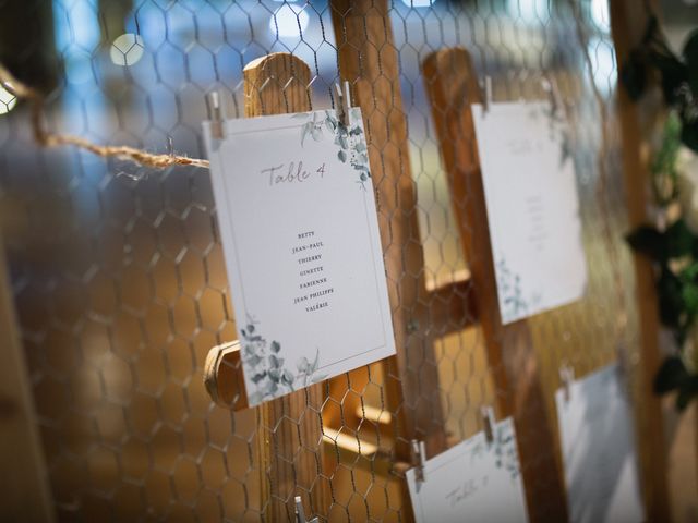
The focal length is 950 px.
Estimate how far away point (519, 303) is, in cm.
65.4
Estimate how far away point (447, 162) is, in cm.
64.1
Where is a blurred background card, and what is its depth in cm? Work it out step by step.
Pixel: (531, 207)
Opposite edges: (516, 102), (544, 309)
Apparent size = sqrt((544 - 516)^2 + (309 - 102)^2) = 209 px
Physical size ≈ 14.7 cm
Depth = focal length * physical size / apparent size = 950 * 14.7 / 209 = 66.8 cm
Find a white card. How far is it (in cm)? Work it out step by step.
Pixel: (300, 247)
Opposite edges: (285, 114), (315, 380)
Apparent size = sqrt((315 - 285)^2 + (380 - 114)^2) = 268 px
Physical size ≈ 15.0 cm
Depth = focal length * physical size / apparent size = 950 * 15.0 / 268 = 53.2 cm
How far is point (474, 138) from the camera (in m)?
0.642
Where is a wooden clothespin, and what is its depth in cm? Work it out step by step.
Pixel: (215, 113)
Opposite edges: (212, 90), (218, 138)
Apparent size = sqrt((218 - 212)^2 + (138 - 90)^2) = 48 px
Physical size ≈ 2.5 cm
Depth = focal length * physical size / apparent size = 950 * 2.5 / 48 = 49.5 cm
